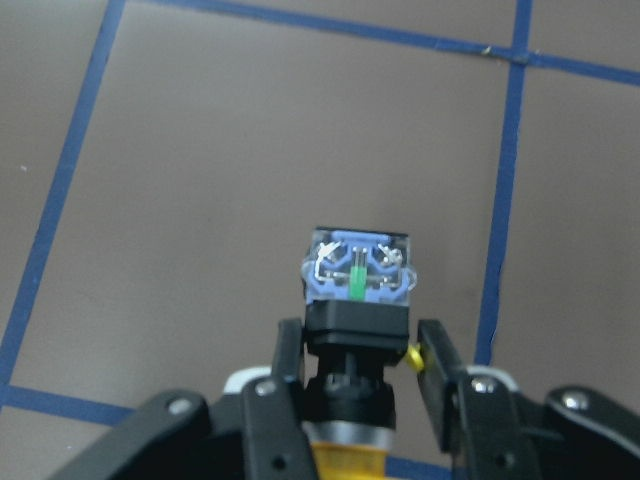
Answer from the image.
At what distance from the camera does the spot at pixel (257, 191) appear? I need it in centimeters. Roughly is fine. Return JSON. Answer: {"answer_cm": 26}
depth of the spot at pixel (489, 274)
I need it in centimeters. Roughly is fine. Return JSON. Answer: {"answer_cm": 26}
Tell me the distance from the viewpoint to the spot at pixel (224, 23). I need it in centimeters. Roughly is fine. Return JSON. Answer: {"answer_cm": 27}
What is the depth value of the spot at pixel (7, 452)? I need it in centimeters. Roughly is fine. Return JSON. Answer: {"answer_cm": 23}
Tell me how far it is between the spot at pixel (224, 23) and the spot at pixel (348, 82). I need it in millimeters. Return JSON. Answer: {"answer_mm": 80}
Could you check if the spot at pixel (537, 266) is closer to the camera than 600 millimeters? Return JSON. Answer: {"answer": true}
